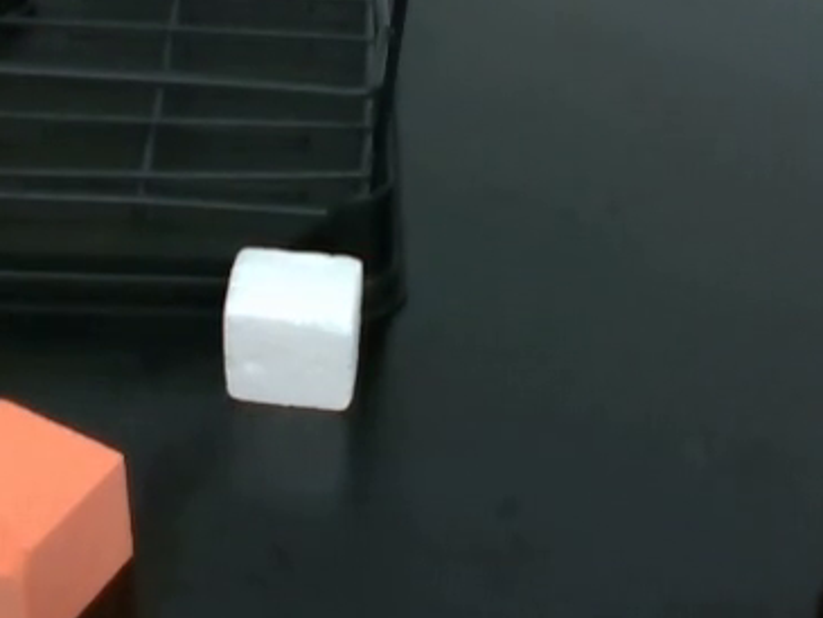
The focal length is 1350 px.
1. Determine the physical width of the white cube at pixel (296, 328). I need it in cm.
I'd put it at 3.2 cm.
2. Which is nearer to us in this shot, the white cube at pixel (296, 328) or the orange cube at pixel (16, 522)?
The orange cube, by the look of it.
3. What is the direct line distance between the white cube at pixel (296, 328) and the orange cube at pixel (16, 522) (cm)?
About 8.4 cm apart.
